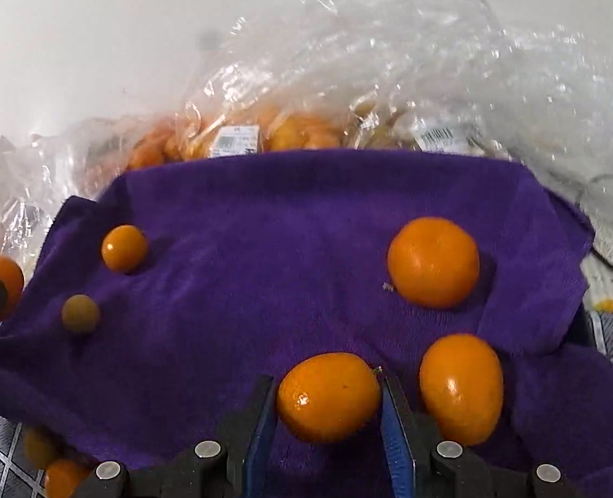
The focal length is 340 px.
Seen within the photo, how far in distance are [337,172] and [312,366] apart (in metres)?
0.144

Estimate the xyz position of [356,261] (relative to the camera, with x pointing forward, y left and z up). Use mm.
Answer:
(180, -27, -7)

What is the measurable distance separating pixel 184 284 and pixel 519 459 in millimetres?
193

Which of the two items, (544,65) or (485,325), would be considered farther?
(544,65)

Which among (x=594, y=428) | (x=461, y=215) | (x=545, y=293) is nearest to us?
(x=594, y=428)

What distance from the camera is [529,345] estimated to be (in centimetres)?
11.1

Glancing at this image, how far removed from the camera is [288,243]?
0.662ft

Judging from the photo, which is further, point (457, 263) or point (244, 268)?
point (244, 268)

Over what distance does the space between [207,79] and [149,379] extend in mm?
287

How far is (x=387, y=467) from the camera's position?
3.94 inches

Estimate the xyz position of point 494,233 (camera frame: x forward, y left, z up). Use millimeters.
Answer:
(173, -107, 12)

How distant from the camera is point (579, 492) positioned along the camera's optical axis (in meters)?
0.041

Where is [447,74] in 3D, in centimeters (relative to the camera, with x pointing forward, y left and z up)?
(23.1, -11.0, 14.6)

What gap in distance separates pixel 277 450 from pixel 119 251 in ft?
0.537

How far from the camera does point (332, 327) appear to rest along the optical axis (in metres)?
0.151

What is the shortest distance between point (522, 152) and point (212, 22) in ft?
1.126

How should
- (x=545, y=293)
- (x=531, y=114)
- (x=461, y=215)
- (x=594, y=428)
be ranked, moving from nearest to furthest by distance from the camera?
(x=594, y=428) → (x=545, y=293) → (x=461, y=215) → (x=531, y=114)

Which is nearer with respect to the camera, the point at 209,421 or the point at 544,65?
the point at 209,421

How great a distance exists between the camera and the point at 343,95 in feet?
0.925

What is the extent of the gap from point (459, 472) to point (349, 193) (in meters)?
0.181

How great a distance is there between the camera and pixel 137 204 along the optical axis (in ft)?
0.871

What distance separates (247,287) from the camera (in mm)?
181

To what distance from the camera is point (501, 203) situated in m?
0.175
